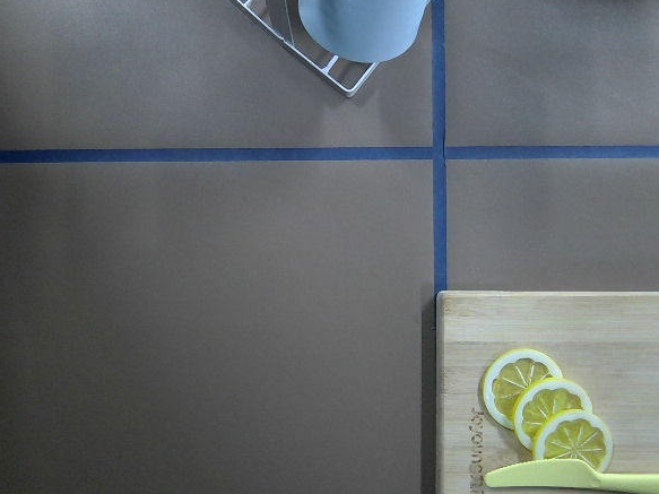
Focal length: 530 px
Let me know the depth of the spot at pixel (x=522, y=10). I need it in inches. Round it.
16 in from the camera.

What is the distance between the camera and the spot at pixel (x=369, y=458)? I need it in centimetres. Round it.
Close to 40 cm.

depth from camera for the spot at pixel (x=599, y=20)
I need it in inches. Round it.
I'd say 16 in.

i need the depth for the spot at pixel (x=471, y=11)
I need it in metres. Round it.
Looks like 0.41 m.

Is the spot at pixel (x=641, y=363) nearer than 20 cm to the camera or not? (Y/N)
N

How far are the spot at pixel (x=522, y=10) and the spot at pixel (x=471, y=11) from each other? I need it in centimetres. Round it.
Straight line: 4 cm.

